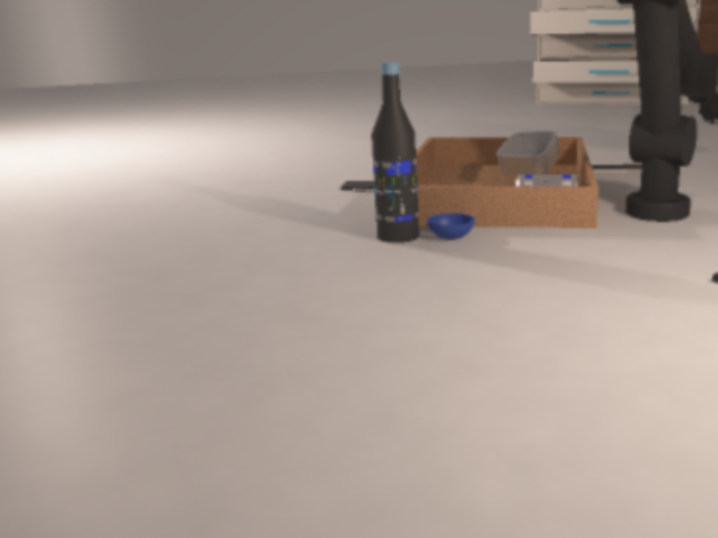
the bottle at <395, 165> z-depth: 1.21 metres
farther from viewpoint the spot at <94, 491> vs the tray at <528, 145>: The tray at <528, 145>
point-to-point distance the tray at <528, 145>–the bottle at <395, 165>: 0.53 metres
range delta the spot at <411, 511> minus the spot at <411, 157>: -0.65 metres
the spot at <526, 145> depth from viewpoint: 1.62 metres
